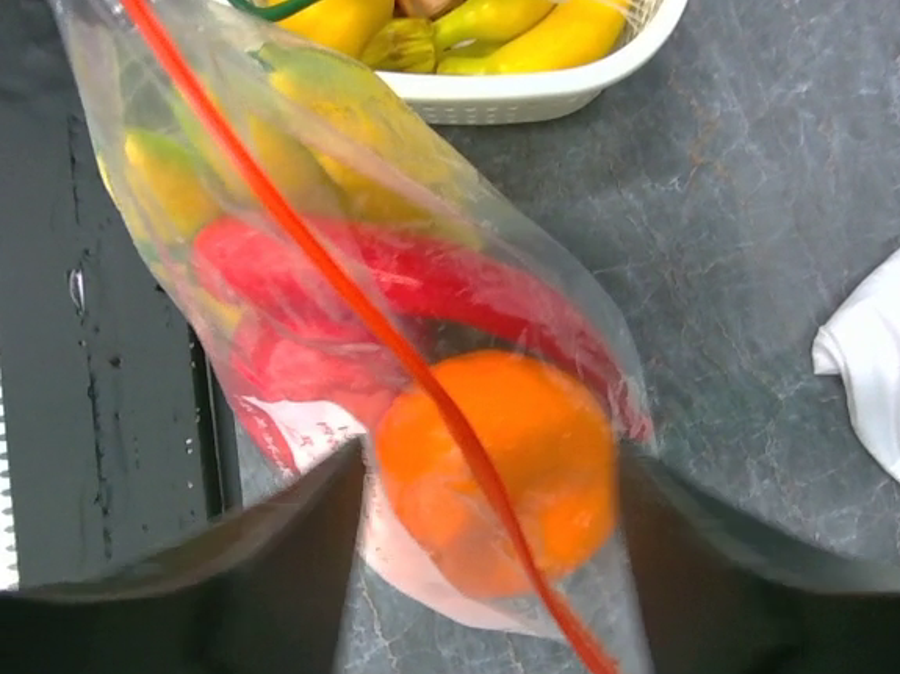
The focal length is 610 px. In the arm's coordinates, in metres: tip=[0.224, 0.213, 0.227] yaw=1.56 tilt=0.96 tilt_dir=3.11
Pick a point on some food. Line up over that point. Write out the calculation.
Food: at (543, 433)
Going straight down, the gripper lands at: (488, 454)
Gap right in the picture ≈ 0.017 m
Gap up in the picture ≈ 0.005 m
Picture right, in the arm's axes = (cos(yaw), sin(yaw)) = (cos(1.56), sin(1.56)) = (0.011, 1.000)
Picture up, in the arm's axes = (-sin(yaw), cos(yaw)) = (-1.000, 0.011)
Move = gap right * picture right + gap up * picture up = 0.017 * (0.011, 1.000) + 0.005 * (-1.000, 0.011) = (-0.005, 0.017) m
New position = tip + move = (0.224, 0.213) + (-0.005, 0.017) = (0.219, 0.230) m
Distance to move = sqrt((-0.005)^2 + 0.017^2) = 0.018 m
Lined up before the move (within 0.02 m)? 0.018 < 0.02, so yes
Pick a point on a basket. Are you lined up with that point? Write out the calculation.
Basket: at (446, 99)
Going straight down, the gripper lands at: (488, 454)
Gap right in the picture ≈ -0.017 m
Gap up in the picture ≈ 0.162 m
Picture right, in the arm's axes = (cos(yaw), sin(yaw)) = (cos(1.56), sin(1.56)) = (0.011, 1.000)
Picture up, in the arm's axes = (-sin(yaw), cos(yaw)) = (-1.000, 0.011)
Move = gap right * picture right + gap up * picture up = -0.017 * (0.011, 1.000) + 0.162 * (-1.000, 0.011) = (-0.162, -0.015) m
New position = tip + move = (0.224, 0.213) + (-0.162, -0.015) = (0.062, 0.198) m
Distance to move = sqrt((-0.162)^2 + (-0.015)^2) = 0.163 m
Lined up (within 0.02 m)? 0.163 >= 0.02, so no
